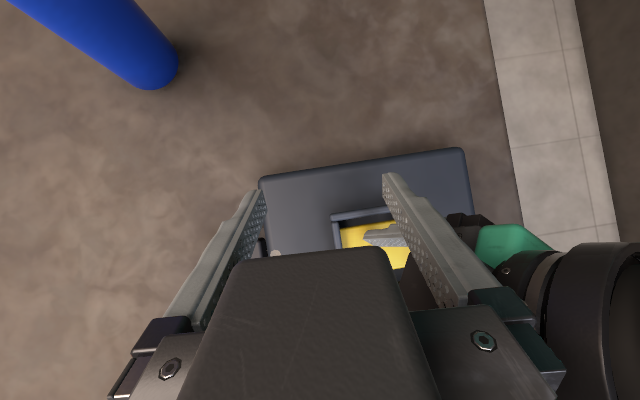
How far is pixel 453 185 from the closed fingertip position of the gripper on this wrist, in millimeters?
185

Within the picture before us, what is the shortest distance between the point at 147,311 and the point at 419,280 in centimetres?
32.4

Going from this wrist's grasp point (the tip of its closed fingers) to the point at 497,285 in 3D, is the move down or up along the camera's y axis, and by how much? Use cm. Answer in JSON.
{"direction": "down", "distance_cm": 3.0}

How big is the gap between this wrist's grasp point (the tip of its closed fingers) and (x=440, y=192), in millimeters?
173

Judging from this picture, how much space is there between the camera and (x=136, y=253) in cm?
30.1

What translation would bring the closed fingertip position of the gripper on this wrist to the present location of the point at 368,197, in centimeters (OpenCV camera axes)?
(5.2, 0.2, 11.0)

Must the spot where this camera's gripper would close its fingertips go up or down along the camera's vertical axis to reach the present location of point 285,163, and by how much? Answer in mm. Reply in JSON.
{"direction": "up", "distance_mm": 40}

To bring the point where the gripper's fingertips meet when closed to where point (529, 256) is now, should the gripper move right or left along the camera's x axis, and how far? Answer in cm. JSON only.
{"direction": "right", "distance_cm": 8.0}

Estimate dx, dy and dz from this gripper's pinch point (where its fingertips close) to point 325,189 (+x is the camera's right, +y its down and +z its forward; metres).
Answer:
(0.004, -0.007, 0.109)

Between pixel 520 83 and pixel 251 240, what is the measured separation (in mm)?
1464

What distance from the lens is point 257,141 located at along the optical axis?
309 mm

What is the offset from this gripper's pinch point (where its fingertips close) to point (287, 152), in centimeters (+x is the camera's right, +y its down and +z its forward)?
(-4.2, -5.3, 14.0)

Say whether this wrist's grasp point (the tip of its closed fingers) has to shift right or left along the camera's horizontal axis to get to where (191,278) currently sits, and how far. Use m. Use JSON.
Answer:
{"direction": "left", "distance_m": 0.051}

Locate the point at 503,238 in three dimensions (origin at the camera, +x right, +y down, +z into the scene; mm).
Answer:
(84, 18, 115)

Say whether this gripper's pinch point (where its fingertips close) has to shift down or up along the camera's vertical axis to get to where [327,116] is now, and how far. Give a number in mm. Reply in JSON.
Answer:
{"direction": "up", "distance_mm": 98}

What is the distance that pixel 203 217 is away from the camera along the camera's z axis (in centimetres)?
30.4

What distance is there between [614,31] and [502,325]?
166.3 centimetres

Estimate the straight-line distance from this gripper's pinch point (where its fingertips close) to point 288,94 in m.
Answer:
0.194

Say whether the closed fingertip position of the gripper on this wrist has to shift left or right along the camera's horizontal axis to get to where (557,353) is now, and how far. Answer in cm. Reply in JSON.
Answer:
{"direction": "right", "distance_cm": 6.5}

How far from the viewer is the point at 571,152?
3.674ft
